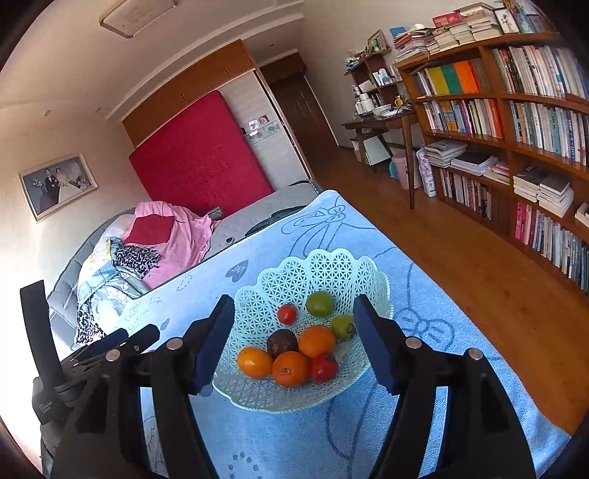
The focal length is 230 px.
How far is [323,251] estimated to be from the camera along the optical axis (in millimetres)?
301

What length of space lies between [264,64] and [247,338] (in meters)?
5.40

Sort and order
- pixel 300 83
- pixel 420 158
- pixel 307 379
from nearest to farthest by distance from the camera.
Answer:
pixel 307 379
pixel 420 158
pixel 300 83

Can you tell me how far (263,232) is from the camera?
611 millimetres

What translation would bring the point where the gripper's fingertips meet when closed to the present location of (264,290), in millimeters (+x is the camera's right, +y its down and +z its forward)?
(-41, 34, 192)

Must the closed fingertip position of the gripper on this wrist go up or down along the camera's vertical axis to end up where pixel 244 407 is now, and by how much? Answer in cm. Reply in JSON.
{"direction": "down", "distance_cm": 10.0}

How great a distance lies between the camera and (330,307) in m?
0.26

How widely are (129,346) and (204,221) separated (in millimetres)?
2250

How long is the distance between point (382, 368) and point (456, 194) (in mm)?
1827

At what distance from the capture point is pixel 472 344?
149mm

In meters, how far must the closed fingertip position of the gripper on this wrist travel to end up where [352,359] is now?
0.12

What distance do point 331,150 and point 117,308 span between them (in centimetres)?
524.9

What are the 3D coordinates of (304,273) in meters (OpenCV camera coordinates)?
(0.018, 0.045, 0.317)

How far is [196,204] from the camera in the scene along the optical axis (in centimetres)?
312.7

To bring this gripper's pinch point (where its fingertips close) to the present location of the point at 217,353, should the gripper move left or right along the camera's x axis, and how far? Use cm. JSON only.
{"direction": "left", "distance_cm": 3.5}

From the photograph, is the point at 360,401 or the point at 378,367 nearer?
the point at 378,367

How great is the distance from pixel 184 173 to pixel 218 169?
53.0 cm

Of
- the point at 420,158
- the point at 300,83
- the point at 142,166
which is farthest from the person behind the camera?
the point at 300,83

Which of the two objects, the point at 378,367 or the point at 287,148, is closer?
the point at 378,367

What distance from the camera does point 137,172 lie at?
2915 mm

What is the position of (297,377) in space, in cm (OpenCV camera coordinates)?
(0.6, 12.9, 18.9)

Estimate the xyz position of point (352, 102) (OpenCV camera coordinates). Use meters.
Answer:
(0.927, -2.144, 2.926)

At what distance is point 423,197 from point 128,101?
429.2cm

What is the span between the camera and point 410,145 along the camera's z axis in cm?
140.1

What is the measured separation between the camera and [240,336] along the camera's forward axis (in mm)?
275

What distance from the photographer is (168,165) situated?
9.525 feet

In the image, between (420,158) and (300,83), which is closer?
(420,158)
